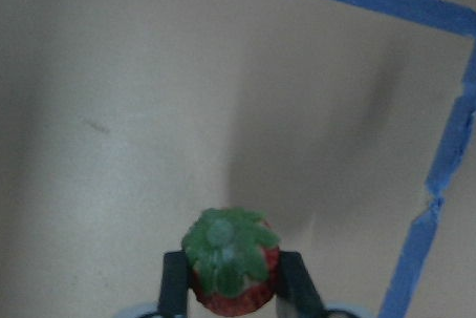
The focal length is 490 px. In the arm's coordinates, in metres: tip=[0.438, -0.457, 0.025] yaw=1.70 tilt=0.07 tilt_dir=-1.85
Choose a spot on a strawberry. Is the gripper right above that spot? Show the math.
Strawberry: at (230, 247)
Where the gripper would land: (232, 282)
Error right in the picture ≈ 0.000 m
Error up in the picture ≈ 0.020 m
Picture right, in the arm's axes = (cos(yaw), sin(yaw)) = (cos(1.70), sin(1.70)) = (-0.129, 0.992)
Picture up, in the arm's axes = (-sin(yaw), cos(yaw)) = (-0.992, -0.129)
Move = error right * picture right + error up * picture up = 0.000 * (-0.129, 0.992) + 0.020 * (-0.992, -0.129) = (-0.020, -0.003) m
Goal = tip + move = (0.438, -0.457) + (-0.020, -0.003) = (0.418, -0.460) m
Distance to move = sqrt((-0.020)^2 + (-0.003)^2) = 0.02022 m
Lined up (within 0.02 m)? 0.02022 >= 0.02, so no
